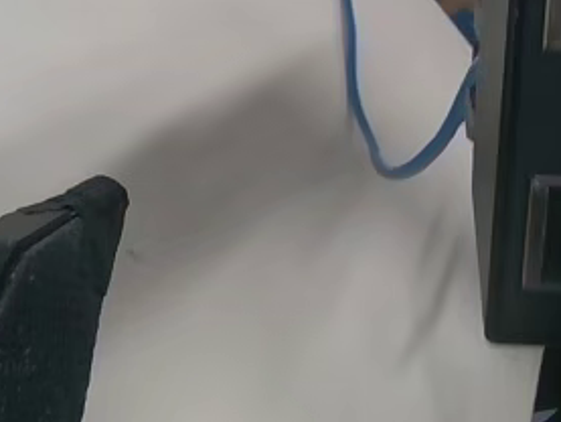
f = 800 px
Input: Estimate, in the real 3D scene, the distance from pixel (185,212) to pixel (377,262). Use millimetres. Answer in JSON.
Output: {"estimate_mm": 101}
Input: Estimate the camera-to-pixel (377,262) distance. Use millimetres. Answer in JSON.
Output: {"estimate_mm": 326}
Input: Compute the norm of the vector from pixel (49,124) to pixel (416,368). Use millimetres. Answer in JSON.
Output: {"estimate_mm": 162}
